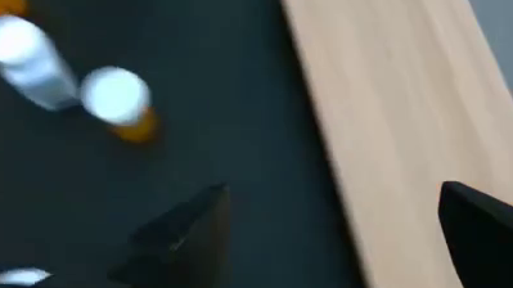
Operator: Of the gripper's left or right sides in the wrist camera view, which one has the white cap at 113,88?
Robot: left
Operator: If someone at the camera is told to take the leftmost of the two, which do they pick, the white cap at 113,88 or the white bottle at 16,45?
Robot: the white bottle
